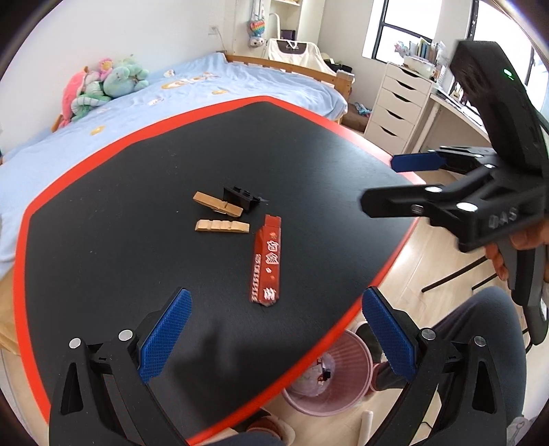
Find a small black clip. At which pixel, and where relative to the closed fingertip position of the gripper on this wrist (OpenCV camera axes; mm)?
(240,196), offset (-41, -76, 105)

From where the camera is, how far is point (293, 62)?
123.5 cm

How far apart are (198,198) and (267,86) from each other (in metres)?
0.869

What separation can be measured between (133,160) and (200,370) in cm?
34.2

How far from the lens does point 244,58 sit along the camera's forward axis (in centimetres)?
106.9

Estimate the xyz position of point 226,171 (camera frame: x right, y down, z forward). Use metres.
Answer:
(-0.071, -0.086, 0.286)

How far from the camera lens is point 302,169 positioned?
30.6 centimetres

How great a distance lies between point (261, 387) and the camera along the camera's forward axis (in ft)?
0.449

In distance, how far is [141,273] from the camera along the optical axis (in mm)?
183

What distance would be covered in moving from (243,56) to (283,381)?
1629 millimetres

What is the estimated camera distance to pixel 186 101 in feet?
2.106

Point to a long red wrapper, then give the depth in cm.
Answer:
[266, 259], 19.3 cm

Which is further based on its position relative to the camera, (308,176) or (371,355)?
(371,355)

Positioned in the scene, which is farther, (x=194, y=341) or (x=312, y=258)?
(x=312, y=258)

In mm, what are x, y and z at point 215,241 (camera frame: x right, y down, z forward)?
(-65, 9, 217)

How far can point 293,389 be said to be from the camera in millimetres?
466

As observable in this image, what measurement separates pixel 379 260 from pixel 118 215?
331mm

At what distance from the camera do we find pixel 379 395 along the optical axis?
467 mm

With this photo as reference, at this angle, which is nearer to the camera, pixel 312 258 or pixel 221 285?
pixel 221 285

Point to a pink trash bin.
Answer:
[329,374]
